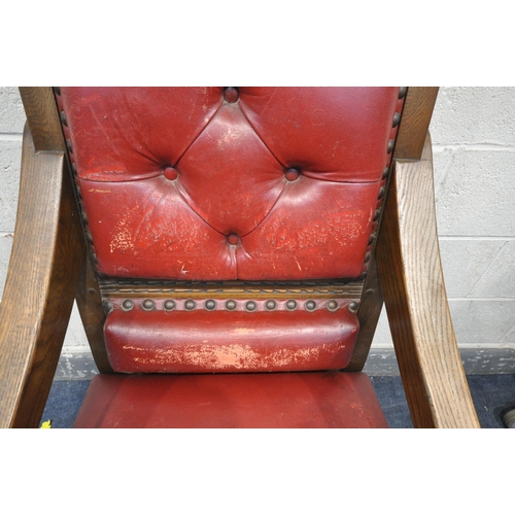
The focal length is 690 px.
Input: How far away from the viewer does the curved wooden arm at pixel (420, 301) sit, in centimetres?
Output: 91.8 centimetres
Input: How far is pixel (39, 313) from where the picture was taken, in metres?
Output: 0.892 metres
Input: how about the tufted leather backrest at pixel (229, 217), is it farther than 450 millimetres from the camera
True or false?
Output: true
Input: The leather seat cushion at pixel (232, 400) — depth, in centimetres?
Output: 104.1 centimetres
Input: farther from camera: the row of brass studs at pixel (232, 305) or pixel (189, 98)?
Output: the row of brass studs at pixel (232, 305)
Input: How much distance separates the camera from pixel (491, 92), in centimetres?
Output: 116.1 centimetres
